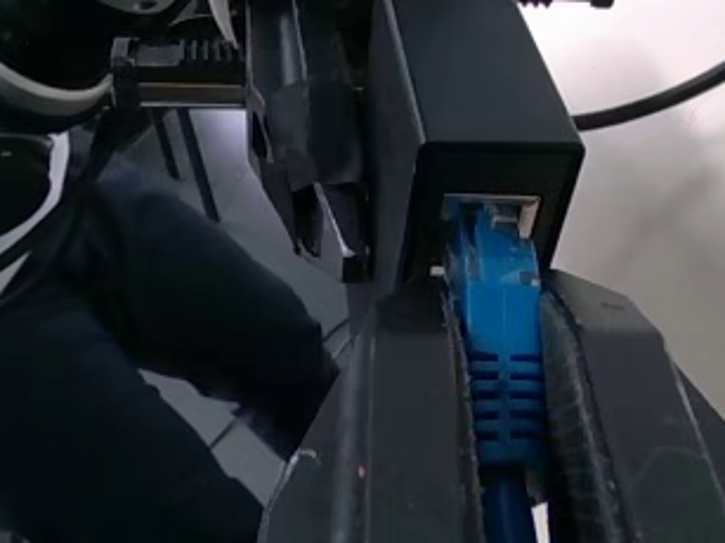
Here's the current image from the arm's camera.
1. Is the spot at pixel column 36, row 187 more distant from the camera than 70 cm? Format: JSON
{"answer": false}
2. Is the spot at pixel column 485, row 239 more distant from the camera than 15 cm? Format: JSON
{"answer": false}
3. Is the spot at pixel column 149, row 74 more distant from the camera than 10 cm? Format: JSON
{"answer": true}
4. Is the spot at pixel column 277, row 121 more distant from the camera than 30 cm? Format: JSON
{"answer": false}
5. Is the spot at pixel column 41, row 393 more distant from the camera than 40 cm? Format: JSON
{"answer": true}
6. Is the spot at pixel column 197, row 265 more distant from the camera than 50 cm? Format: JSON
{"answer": true}
